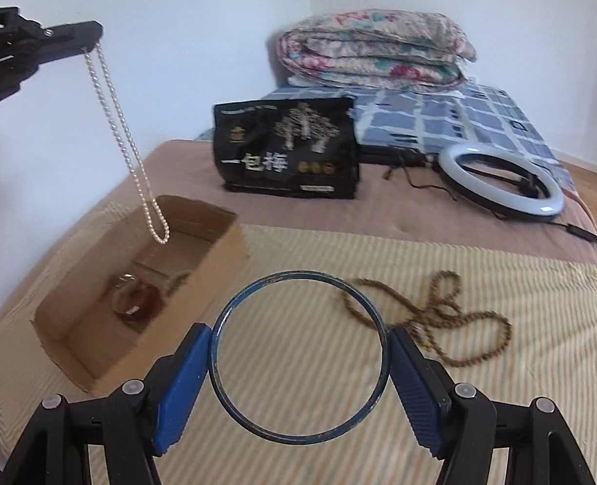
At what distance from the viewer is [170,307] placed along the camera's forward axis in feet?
0.84

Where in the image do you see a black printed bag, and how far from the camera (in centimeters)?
(288, 154), 44.7 centimeters

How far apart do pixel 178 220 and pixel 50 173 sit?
1.105ft

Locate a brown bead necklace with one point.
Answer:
[450, 320]

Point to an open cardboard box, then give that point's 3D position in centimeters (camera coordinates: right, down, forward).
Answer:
[215,269], at (-8.8, 2.9, 31.2)

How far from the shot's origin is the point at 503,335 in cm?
24.6

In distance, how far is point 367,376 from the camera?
0.803 feet

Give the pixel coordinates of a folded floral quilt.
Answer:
(377, 49)

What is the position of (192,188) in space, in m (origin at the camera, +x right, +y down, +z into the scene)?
(-0.199, -0.102, 0.533)

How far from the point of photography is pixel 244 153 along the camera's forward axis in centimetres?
46.4

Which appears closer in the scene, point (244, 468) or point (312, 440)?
point (312, 440)

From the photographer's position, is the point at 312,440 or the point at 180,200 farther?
the point at 180,200

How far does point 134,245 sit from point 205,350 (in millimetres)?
353

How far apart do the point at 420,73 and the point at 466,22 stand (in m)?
0.58

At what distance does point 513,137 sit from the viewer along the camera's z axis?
65.7 centimetres

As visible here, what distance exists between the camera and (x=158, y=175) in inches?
23.44

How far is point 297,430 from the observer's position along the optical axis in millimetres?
215

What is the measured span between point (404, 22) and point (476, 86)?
56.9 cm

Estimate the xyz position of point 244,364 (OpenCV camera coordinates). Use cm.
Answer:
(-5.1, 11.6, 26.7)

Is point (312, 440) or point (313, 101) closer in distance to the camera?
point (312, 440)

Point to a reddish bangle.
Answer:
(137, 301)

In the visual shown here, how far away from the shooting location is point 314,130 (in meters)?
0.42

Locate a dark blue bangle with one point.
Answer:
[215,374]
